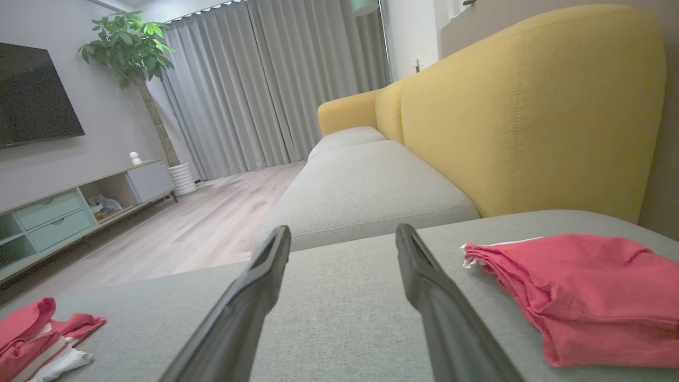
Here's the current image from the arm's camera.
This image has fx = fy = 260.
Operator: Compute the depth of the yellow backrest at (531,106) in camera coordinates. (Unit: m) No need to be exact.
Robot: About 0.46 m.
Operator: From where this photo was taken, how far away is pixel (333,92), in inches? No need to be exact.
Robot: It's about 131 in away.
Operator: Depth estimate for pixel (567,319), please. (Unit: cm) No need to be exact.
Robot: Looks like 18 cm.
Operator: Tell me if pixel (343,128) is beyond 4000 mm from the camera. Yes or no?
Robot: No
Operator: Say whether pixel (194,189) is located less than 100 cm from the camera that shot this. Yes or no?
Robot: No
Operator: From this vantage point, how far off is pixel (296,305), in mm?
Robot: The depth is 304 mm.
